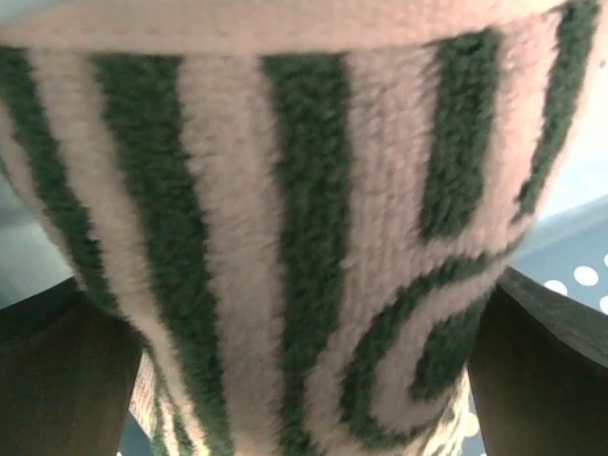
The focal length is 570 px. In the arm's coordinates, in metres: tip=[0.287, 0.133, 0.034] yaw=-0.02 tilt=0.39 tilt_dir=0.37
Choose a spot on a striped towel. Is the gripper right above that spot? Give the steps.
Striped towel: pixel (276, 120)
Spot straight below the gripper: (303, 254)
Gap right in the image: about -0.018 m
Gap up in the image: about 0.077 m
Image right, in the arm's axes = (cos(yaw), sin(yaw)) = (cos(-0.02), sin(-0.02)) = (1.000, -0.020)
Image up, in the arm's axes = (-sin(yaw), cos(yaw)) = (0.020, 1.000)
Move = gap right * image right + gap up * image up = -0.018 * (1.000, -0.020) + 0.077 * (0.020, 1.000) = (-0.016, 0.077) m
Goal = tip + move = (0.287, 0.133) + (-0.016, 0.077) = (0.271, 0.210) m
Length of the move = sqrt((-0.016)^2 + 0.077^2) = 0.079 m
Lined up (within 0.02 m)? 0.079 >= 0.02, so no
